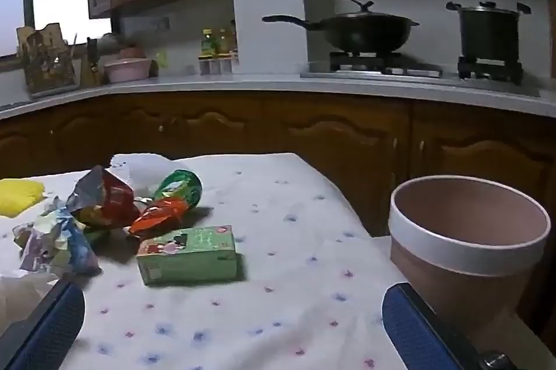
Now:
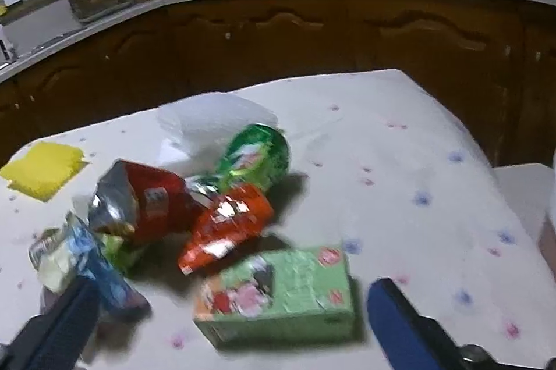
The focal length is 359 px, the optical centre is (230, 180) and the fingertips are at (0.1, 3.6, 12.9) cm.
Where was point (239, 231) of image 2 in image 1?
[166, 215]
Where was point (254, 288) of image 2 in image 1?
[174, 243]
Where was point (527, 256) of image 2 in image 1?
[363, 243]
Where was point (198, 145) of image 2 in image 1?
[139, 185]
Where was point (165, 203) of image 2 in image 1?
[122, 198]
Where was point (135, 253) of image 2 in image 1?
[95, 234]
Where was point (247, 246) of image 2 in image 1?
[170, 226]
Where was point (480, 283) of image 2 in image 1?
[327, 254]
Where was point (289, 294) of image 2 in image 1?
[195, 244]
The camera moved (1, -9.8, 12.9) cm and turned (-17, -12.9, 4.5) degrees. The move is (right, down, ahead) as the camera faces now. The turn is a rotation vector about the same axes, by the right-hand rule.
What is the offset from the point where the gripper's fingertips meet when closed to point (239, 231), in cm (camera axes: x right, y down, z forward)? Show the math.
Same point in image 1: (166, 215)
Lens distortion: small
Corrected for the turn = (166, 215) rotated by (17, 12.9, -4.5) degrees = (246, 109)
Shift in y = 109 − 231 = -122 px
Pixels from centre = 109 − 180 = -71 px
Depth = (focal length × move down − pixels from centre × move ahead) ÷ shift = (359 × (-9.8) − (-71) × 12.9) ÷ (-122) = (-3518.2 − (-915.9)) ÷ (-122) = -2602.3 ÷ (-122) = 21.3 cm
Right of the camera = (x − centre x) × depth ÷ focal length = (239 − 230) × 21.3 ÷ 359 = 0.5 cm
Down from the camera = (y − centre y) × depth ÷ focal length = (231 − 180) × 21.3 ÷ 359 = 3.0 cm
From the fingertips = (right, down, depth) − fingertips = (0.5, 3.0, 21.3) − (0.1, 3.6, 12.9) = (0.4, -0.6, 8.4) cm
Between the fingers? no
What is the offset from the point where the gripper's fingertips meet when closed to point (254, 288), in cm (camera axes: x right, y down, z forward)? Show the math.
Same point in image 1: (174, 243)
Lens distortion: small
Corrected for the turn = (174, 243) rotated by (17, 12.9, -4.5) degrees = (257, 136)
Shift in y = 136 − 288 = -152 px
Pixels from centre = 136 − 180 = -44 px
Depth = (focal length × move down − pixels from centre × move ahead) ÷ shift = (359 × (-9.8) − (-44) × 12.9) ÷ (-152) = (-3518.2 − (-567.6)) ÷ (-152) = -2950.6 ÷ (-152) = 19.4 cm
Right of the camera ≈ 1.3 cm
Down from the camera ≈ 6.1 cm
From the fingertips = (right, down, depth) − fingertips = (1.3, 6.1, 19.4) − (0.1, 3.6, 12.9) = (1.2, 2.5, 6.5) cm
Between the fingers? no
